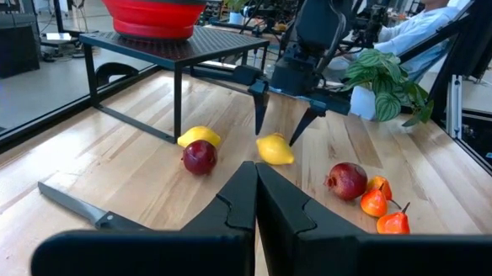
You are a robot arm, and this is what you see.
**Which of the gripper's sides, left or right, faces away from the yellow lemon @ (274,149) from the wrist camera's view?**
left

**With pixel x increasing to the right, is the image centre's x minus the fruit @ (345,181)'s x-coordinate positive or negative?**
negative

